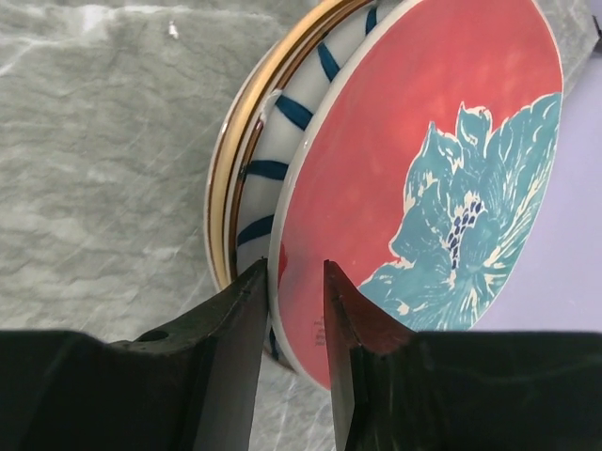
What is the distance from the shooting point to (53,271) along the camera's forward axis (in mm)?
160

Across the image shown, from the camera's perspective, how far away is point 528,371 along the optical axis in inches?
1.25

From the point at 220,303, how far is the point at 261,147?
57mm

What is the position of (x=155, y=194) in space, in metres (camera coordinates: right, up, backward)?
(-0.072, 0.014, -0.175)

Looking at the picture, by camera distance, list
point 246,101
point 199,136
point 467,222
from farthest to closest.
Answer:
point 467,222
point 199,136
point 246,101

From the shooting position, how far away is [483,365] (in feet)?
0.106

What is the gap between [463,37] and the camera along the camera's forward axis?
15.8 cm

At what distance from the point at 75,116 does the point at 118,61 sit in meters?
0.029

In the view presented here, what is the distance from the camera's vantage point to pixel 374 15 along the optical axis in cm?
14.0

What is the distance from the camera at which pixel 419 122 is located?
0.552 ft

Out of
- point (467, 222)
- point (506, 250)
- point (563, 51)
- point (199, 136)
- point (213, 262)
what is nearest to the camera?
point (213, 262)

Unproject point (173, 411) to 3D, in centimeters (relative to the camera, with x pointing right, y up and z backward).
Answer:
(-2.0, -2.8, -5.5)

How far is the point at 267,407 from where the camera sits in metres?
0.258

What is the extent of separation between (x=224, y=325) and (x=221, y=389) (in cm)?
1.5

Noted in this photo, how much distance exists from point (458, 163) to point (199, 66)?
0.137m

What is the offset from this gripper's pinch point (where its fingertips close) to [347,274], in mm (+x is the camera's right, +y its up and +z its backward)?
(24, -6, -25)

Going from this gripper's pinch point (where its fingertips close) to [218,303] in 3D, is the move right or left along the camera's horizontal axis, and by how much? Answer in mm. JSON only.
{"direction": "left", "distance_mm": 18}

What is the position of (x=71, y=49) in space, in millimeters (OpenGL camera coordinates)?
(-92, 67, -142)

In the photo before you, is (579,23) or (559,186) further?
(559,186)

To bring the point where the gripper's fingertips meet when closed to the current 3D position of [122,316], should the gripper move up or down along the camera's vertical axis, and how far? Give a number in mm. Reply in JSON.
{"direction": "down", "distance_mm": 28}

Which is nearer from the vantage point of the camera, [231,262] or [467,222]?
[231,262]

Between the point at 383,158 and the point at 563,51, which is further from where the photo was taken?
the point at 563,51

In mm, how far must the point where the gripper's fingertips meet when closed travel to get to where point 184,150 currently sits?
80

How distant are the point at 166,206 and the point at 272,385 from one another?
14.9 cm

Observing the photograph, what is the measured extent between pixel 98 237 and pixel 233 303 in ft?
0.343

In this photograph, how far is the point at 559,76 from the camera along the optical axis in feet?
0.661

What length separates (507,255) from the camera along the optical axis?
24.0 cm
